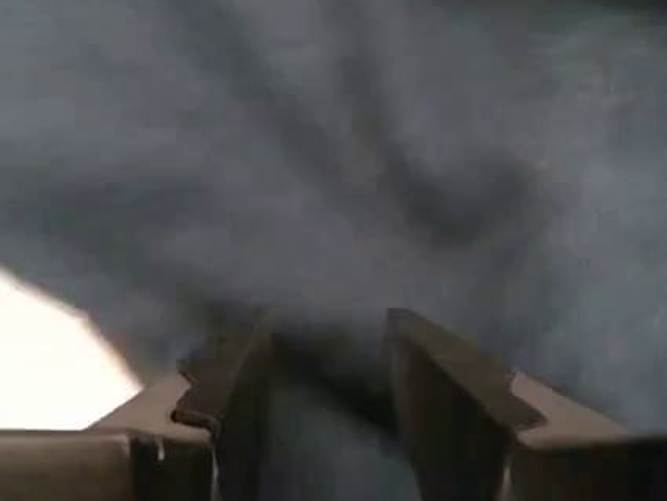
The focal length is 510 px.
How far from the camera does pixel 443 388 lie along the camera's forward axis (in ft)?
0.26

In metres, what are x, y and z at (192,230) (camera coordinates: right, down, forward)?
(-0.037, -0.005, 0.131)

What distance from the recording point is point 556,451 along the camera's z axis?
0.179 ft

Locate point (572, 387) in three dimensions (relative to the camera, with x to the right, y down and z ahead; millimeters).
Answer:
(62, 36, 141)

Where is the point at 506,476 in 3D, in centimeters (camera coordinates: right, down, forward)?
(2.0, 2.7, 6.3)

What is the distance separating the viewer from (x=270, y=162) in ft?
0.44

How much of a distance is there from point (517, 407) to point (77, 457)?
0.05m

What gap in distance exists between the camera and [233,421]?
0.222 feet

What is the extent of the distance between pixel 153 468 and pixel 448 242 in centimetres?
11.5

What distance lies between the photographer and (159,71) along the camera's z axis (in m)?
0.13

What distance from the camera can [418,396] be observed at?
89mm

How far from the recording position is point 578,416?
6.6cm

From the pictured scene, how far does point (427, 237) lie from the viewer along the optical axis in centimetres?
14.2

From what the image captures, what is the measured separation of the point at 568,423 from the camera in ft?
0.21
